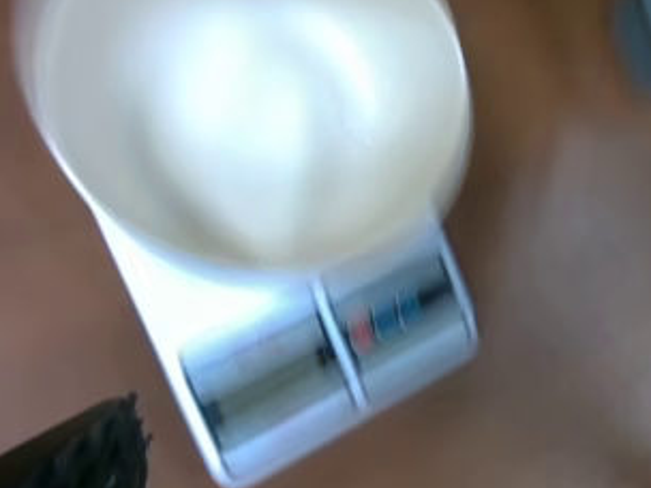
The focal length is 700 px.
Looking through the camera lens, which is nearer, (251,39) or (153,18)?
(153,18)

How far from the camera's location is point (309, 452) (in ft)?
1.203

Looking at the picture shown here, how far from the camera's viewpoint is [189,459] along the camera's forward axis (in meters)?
0.353

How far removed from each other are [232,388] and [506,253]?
0.572 ft

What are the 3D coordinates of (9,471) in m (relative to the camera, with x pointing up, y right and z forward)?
(-0.023, -0.031, 0.080)

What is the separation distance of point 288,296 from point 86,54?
13.9 centimetres

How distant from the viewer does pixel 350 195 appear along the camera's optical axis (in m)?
0.348

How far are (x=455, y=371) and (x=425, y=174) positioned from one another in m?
0.131

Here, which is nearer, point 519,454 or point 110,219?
point 110,219

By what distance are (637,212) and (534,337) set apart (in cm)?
11.6

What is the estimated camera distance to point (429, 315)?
1.220 feet

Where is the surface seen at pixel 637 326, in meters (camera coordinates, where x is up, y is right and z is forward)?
(-0.054, 0.200, 0.425)

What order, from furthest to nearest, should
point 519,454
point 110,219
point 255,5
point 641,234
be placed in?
point 641,234
point 519,454
point 255,5
point 110,219

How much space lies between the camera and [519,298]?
0.406 metres

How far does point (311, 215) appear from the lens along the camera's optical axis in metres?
0.346

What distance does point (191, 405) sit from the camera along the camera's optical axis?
33.7cm

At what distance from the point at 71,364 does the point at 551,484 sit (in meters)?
0.263

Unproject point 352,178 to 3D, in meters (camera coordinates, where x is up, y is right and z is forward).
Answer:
(0.033, 0.014, 0.352)

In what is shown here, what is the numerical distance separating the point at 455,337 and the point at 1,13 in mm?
275

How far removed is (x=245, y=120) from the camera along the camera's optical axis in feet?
1.140

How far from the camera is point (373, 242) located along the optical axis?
31.9 centimetres

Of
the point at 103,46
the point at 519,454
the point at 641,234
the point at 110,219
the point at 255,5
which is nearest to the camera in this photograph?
the point at 110,219

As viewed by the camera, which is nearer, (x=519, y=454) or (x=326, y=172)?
(x=326, y=172)
